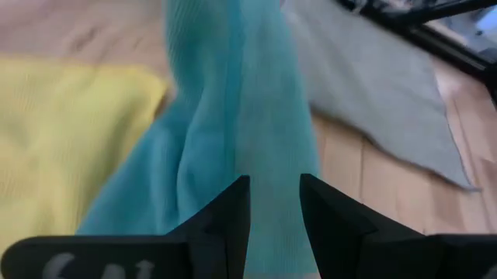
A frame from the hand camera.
How far are the tips of the gripper jaws from the yellow towel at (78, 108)?
1: 44.7 centimetres
2: 28.1 centimetres
3: 17.6 centimetres
Answer: 3: 17.6 centimetres
